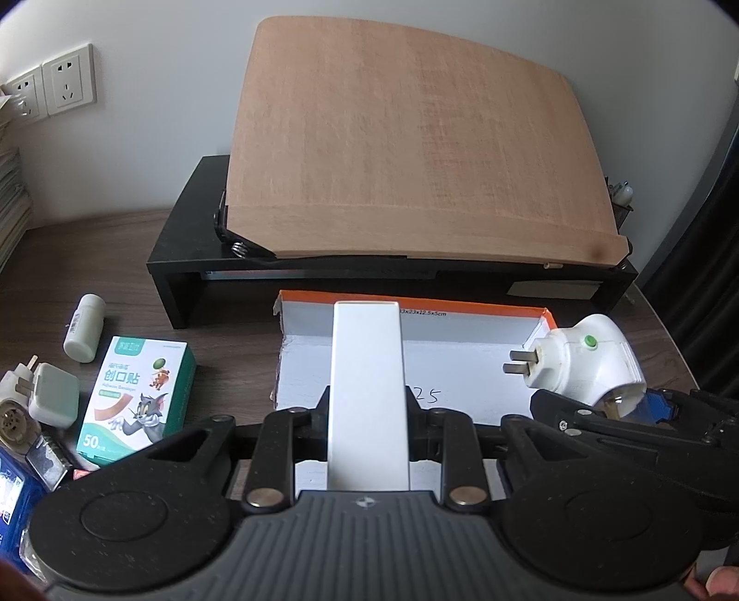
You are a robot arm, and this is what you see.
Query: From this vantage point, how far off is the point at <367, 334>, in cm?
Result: The range from the camera to the point at <367, 334> is 12.2cm.
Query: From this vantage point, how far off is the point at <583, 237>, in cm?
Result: The range from the camera to the point at <583, 237> is 27.4cm.
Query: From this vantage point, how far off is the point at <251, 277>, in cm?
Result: The range from the camera to the point at <251, 277> is 31.7cm.
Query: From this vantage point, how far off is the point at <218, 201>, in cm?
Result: The range from the camera to the point at <218, 201> is 27.5cm.
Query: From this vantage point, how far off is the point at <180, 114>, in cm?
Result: The range from the camera to the point at <180, 114> is 31.4cm.
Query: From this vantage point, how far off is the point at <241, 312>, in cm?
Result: The range from the camera to the point at <241, 312> is 29.5cm.
